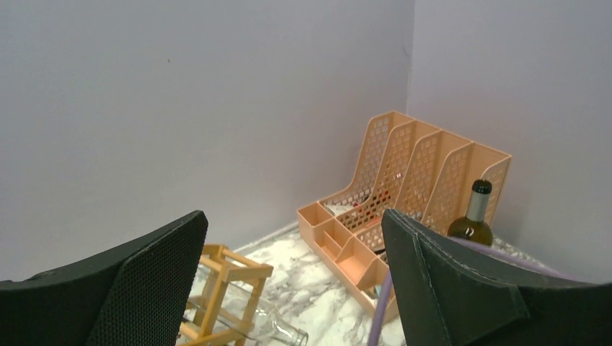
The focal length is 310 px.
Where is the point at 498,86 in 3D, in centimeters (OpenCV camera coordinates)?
(43.3, -20.6, 70.9)

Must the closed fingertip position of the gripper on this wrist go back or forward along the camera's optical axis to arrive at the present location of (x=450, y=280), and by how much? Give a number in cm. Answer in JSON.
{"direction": "back", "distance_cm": 6.7}

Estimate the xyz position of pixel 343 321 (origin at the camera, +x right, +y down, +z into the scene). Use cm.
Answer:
(7.0, 29.4, 63.4)

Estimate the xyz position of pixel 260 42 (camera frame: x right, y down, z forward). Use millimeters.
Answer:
(-98, -273, 635)

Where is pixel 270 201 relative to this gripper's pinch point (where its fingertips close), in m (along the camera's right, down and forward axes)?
(-0.093, 0.047, 0.682)

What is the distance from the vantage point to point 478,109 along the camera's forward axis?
30.24 inches

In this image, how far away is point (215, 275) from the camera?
0.527 m

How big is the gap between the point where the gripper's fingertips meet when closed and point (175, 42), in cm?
53.4

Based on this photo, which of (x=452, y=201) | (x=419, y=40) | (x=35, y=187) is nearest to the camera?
(x=35, y=187)

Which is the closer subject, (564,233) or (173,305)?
(173,305)

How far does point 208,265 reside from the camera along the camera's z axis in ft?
1.585

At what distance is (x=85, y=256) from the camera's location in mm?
637

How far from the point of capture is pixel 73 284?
65 millimetres

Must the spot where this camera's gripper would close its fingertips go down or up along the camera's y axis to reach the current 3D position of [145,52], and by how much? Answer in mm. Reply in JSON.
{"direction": "up", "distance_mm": 235}

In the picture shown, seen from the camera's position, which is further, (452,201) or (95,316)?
(452,201)

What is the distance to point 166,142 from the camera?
0.622m

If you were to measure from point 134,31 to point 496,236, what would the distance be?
0.947m

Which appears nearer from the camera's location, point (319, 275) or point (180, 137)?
point (180, 137)

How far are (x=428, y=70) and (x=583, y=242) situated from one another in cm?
54.1

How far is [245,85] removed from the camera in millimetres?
656

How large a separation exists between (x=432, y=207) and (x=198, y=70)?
0.560 metres

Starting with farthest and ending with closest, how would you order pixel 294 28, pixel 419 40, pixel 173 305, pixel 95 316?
pixel 419 40 → pixel 294 28 → pixel 173 305 → pixel 95 316

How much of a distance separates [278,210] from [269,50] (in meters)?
0.413

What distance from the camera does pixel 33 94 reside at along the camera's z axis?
0.485 m

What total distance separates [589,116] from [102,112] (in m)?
0.894

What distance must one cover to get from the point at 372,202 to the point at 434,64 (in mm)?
403

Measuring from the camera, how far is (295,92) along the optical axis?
728 mm
